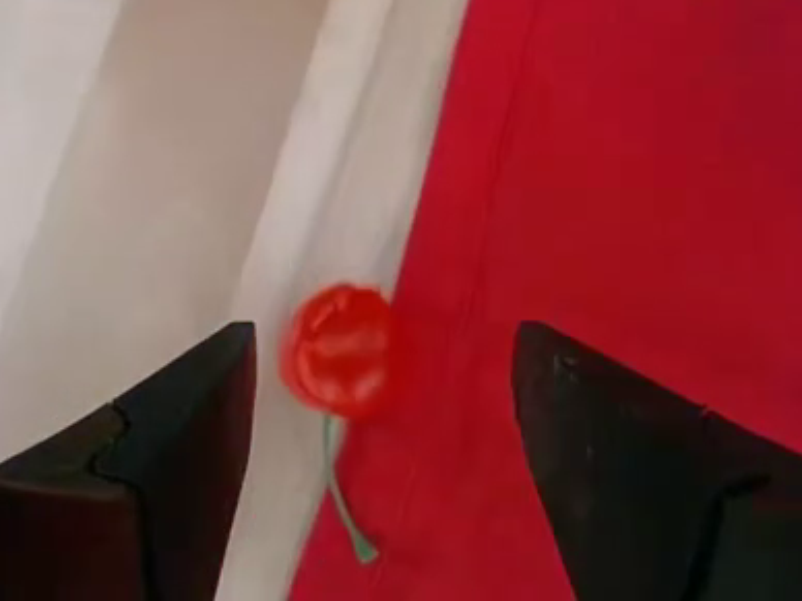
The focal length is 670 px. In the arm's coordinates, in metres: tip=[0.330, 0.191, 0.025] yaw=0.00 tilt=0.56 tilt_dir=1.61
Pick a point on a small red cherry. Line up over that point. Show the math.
Small red cherry: at (342, 350)
Where the gripper would land: (386, 356)
Offset right in the picture ≈ -0.008 m
Offset up in the picture ≈ 0.001 m
Picture right, in the arm's axes = (cos(yaw), sin(yaw)) = (cos(0.00), sin(0.00)) = (1.000, 0.000)
Picture up, in the arm's axes = (-sin(yaw), cos(yaw)) = (0.000, 1.000)
Move = offset right * picture right + offset up * picture up = -0.008 * (1.000, 0.000) + 0.001 * (0.000, 1.000) = (-0.008, 0.001) m
Target = tip + move = (0.330, 0.191) + (-0.008, 0.001) = (0.322, 0.192) m
Distance to move = sqrt((-0.008)^2 + 0.001^2) = 0.008 m
Lined up before moving (within 0.02 m)? 0.008 < 0.02, so yes
